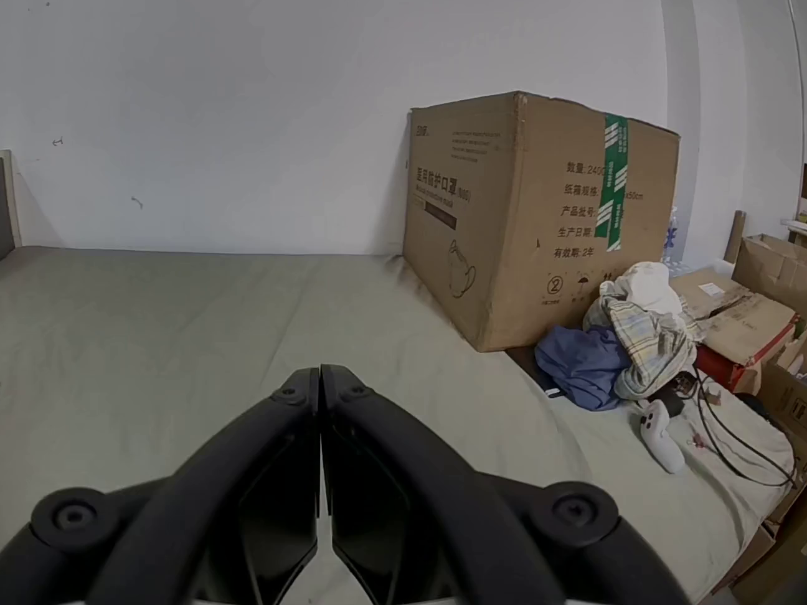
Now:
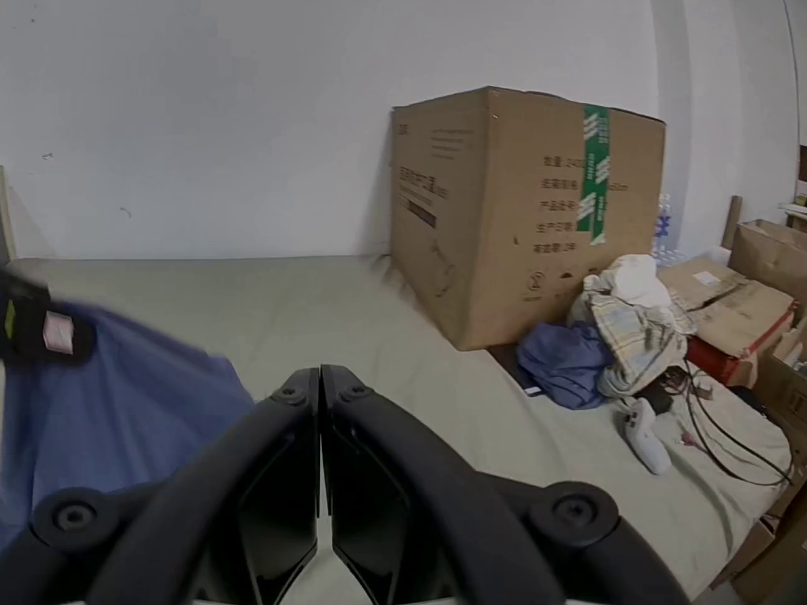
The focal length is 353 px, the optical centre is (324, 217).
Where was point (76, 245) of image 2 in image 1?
[83, 235]
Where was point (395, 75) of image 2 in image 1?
[414, 77]
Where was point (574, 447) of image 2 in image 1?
[593, 447]
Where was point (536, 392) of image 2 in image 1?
[555, 393]
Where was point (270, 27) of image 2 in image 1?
[292, 22]
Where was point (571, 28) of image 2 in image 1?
[586, 38]
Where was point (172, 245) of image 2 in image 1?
[182, 238]
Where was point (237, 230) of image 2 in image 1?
[249, 226]
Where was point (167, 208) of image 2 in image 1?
[179, 200]
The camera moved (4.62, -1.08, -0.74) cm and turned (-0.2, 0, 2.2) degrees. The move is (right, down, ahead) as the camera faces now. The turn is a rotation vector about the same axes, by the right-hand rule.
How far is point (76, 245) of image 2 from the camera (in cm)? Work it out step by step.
Match in image 1: (83, 235)
Lens distortion: too large to triangulate
Depth by eye ≈ 113.0 cm
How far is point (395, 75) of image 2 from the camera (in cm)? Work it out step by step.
Match in image 1: (414, 77)
Lens distortion: too large to triangulate
Depth by eye ≈ 109.7 cm
